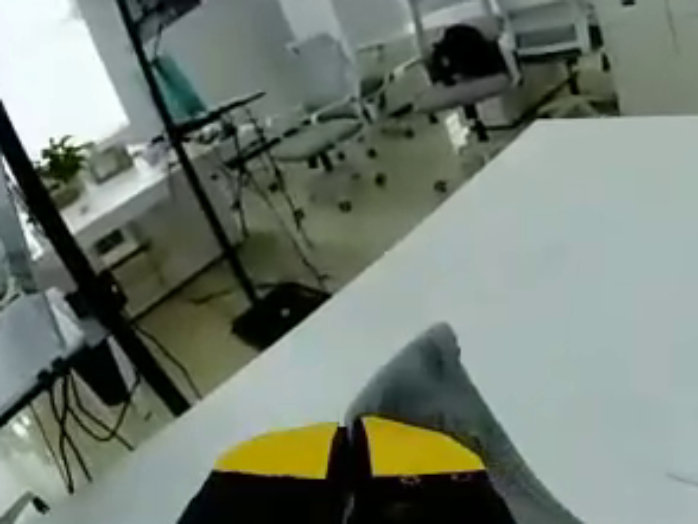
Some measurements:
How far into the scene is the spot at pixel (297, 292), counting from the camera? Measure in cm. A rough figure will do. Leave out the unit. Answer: 205
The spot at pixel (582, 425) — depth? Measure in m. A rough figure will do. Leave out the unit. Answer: 0.34
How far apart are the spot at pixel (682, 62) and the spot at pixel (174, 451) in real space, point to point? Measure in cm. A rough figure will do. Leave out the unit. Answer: 255
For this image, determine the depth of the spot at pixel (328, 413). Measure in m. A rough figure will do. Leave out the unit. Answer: 0.47
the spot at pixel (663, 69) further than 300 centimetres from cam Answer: no
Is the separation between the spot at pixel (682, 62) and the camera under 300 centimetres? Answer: yes
